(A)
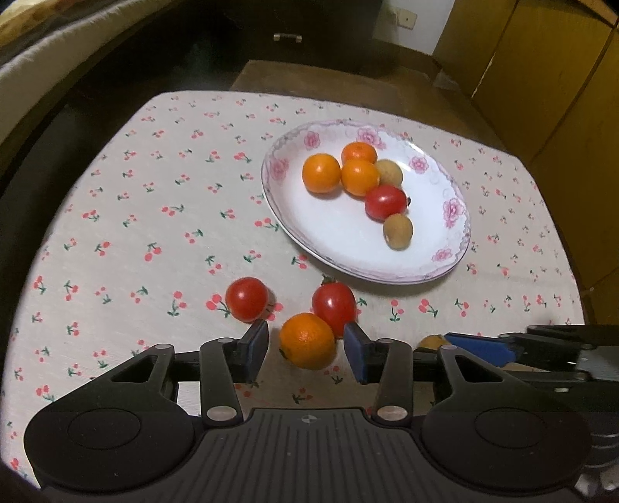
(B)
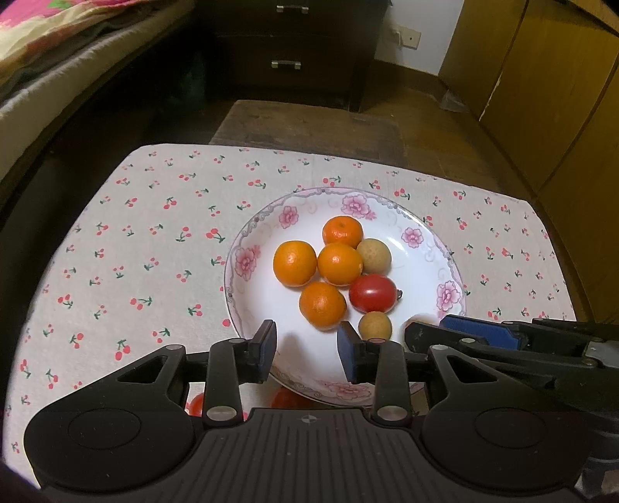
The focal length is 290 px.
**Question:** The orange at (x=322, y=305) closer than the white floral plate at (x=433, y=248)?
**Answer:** yes

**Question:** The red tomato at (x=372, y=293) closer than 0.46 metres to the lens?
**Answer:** yes

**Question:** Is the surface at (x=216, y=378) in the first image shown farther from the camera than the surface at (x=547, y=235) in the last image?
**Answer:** no

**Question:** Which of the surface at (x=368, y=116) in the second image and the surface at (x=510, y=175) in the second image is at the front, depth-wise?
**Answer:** the surface at (x=368, y=116) in the second image

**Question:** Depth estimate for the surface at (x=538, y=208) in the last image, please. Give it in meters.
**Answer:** 0.648 metres

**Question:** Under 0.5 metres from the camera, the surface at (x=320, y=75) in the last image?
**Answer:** no

